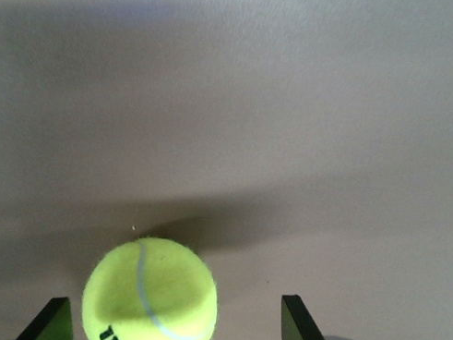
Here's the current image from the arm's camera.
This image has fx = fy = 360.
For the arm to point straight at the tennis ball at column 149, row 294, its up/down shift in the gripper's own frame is 7mm up.
